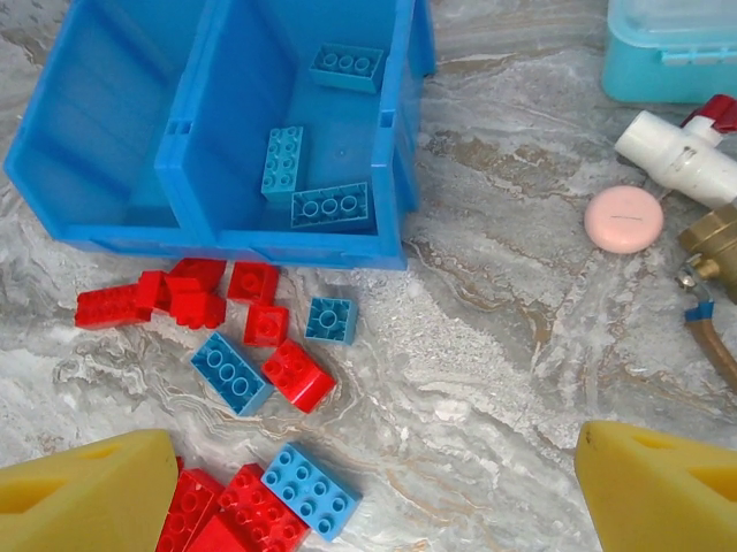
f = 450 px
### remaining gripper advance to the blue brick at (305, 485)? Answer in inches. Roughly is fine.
6 inches

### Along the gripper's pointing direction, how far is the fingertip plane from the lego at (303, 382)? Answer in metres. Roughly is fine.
0.19 metres

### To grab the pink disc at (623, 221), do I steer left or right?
Right

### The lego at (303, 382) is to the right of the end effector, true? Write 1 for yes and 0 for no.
0

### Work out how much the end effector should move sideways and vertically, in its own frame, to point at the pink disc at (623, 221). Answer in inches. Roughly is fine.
7 inches to the right, 1 inch down

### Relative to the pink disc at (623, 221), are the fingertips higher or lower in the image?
Lower

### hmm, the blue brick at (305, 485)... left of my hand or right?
Left

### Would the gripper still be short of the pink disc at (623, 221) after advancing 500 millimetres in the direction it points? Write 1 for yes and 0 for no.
0

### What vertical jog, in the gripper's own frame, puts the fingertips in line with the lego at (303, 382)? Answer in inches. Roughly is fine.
5 inches down

